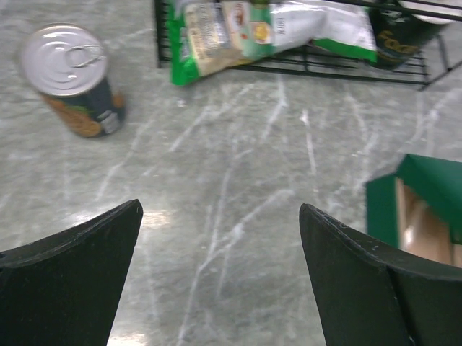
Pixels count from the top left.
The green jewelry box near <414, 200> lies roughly 29 cm from the fingertips.
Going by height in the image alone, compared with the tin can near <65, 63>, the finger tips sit lower.
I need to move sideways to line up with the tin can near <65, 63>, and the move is 14 cm to the left.
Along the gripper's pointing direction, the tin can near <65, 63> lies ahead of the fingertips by 15 cm.
